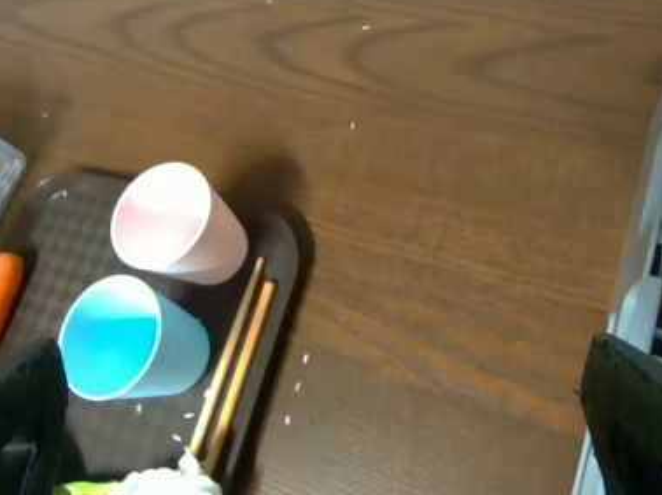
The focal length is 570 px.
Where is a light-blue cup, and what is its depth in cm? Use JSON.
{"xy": [133, 343], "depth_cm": 40.5}
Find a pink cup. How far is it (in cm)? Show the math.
Pixel: (177, 233)
Edge pixels: (117, 205), (246, 237)
Size in the image = √((246 - 117)² + (237 - 205)²) = 133 px
Actual size ≈ 9.6 cm
Distance = focal length · actual size / size in the image = 570 · 9.6 / 133 = 41.1 cm
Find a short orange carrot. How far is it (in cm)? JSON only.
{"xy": [2, 278], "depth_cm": 48.7}
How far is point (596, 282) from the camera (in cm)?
36.0
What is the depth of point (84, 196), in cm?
52.8
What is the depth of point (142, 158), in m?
0.53
